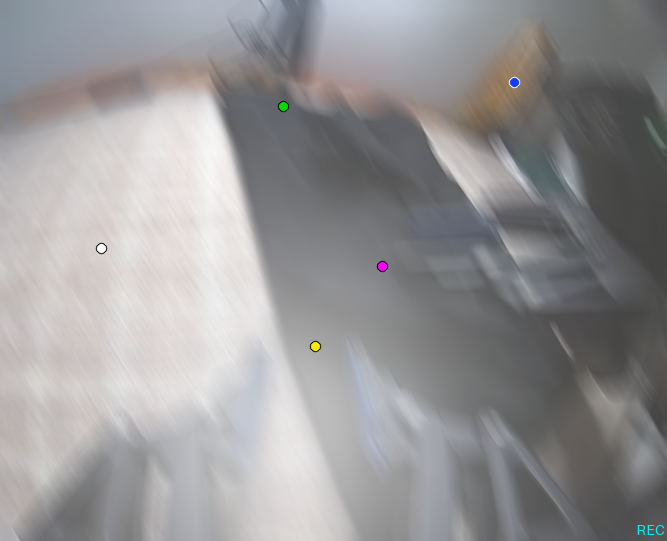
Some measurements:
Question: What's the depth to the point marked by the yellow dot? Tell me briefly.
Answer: The camera is 13.0 cm from the point marked by the yellow dot.

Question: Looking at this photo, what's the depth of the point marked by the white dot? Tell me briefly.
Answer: It's roughly 12.6 cm from the lens.

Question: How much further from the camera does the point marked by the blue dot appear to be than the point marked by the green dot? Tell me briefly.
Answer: Looks like 16.6 cm.

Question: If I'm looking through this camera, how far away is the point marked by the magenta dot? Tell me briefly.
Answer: Somewhere near 16.9 cm.

